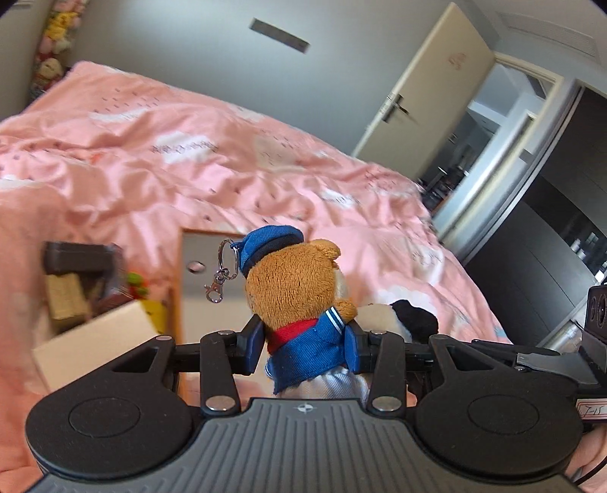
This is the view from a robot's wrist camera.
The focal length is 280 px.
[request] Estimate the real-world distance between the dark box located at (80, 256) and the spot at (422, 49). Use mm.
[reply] Roughly 2397 mm
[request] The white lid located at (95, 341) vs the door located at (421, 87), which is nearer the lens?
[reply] The white lid
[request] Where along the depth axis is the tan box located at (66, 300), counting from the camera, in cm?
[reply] Roughly 22.0 cm
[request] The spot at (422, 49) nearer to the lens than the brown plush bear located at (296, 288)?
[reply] No
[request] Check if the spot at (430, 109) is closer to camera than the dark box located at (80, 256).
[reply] No
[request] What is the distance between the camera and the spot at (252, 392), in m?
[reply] Roughly 0.276 m
